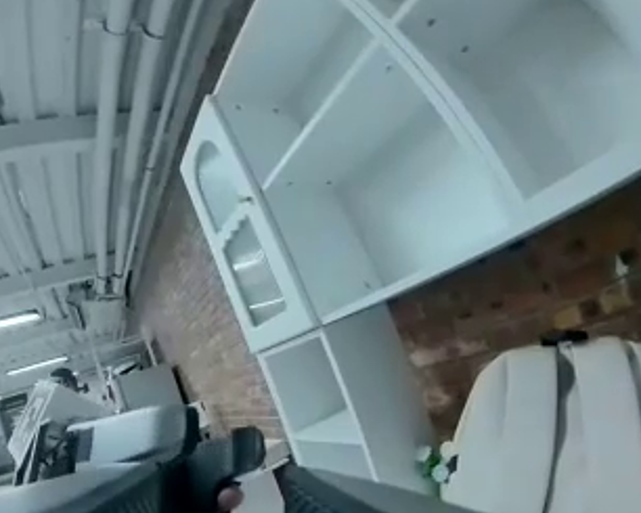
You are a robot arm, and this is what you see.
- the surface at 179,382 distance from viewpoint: 99.9 in
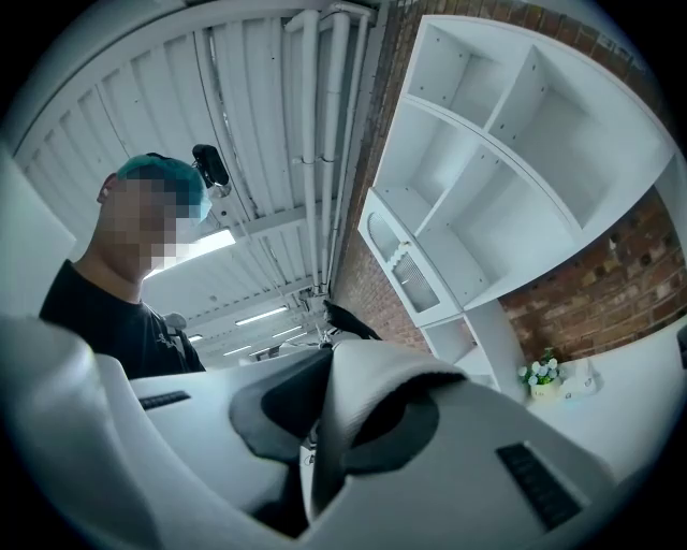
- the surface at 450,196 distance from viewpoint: 16.4 in
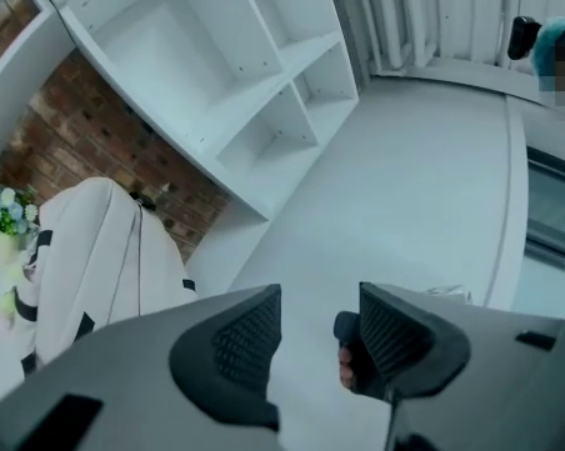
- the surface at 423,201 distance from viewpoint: 26.6 in
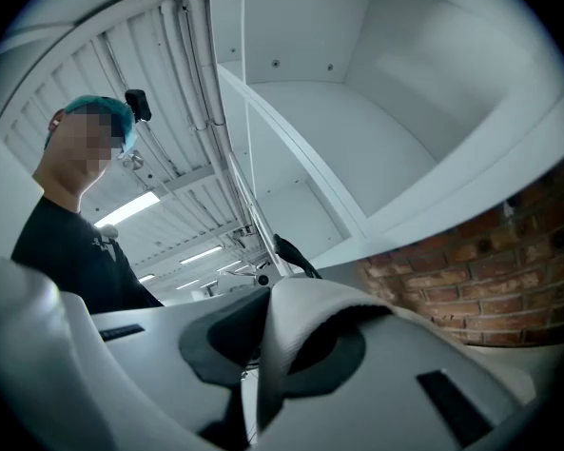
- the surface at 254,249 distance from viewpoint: 167.1 in
